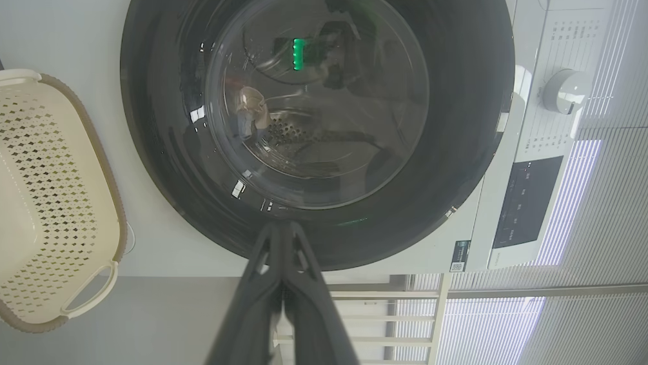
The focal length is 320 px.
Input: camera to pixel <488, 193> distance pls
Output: Estimated at 49.9 cm.
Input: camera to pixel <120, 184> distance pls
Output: Estimated at 49.0 cm.
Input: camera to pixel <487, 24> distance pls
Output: Estimated at 36.8 cm.
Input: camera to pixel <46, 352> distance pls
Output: Estimated at 46.7 cm.
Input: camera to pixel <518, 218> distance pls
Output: Estimated at 52.7 cm.
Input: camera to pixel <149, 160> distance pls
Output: Estimated at 41.9 cm.
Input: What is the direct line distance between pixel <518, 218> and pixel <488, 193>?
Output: Approximately 8.1 cm.
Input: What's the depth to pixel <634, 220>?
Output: 68.8 cm.
